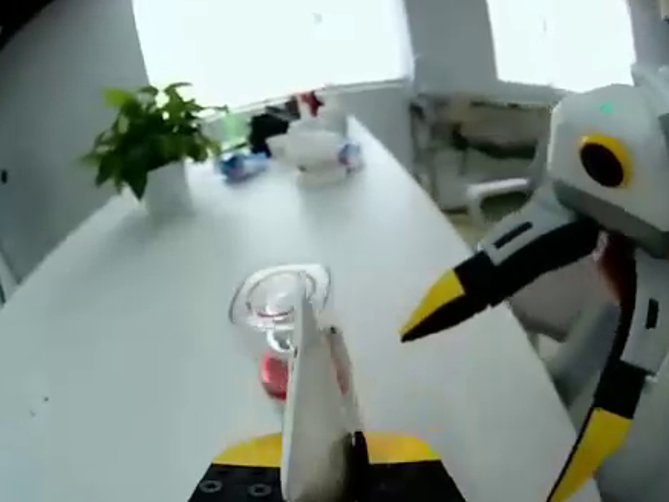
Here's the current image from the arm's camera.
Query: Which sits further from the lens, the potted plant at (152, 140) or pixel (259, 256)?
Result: the potted plant at (152, 140)
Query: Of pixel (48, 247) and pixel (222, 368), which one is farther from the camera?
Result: pixel (48, 247)
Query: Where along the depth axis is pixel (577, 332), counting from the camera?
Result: 0.220 m
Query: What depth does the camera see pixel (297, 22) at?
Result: 1.742 m
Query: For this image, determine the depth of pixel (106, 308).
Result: 0.440 m
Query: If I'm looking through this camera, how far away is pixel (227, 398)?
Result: 0.268 m
